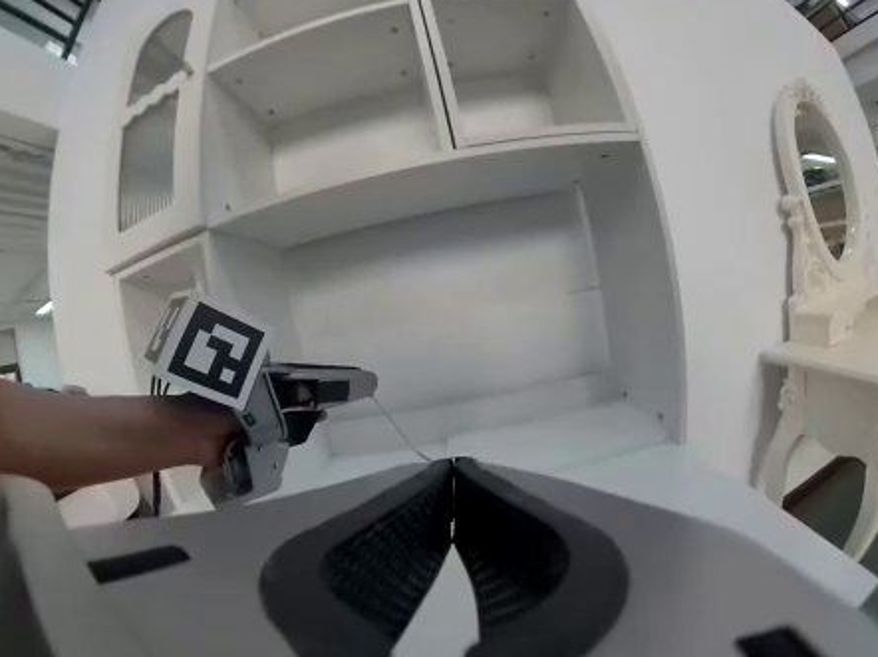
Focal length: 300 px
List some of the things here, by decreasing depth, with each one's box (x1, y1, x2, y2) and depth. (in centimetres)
white shelf cabinet: [209, 137, 679, 457]; 64.2 cm
white shelf cabinet: [205, 0, 449, 224]; 57.9 cm

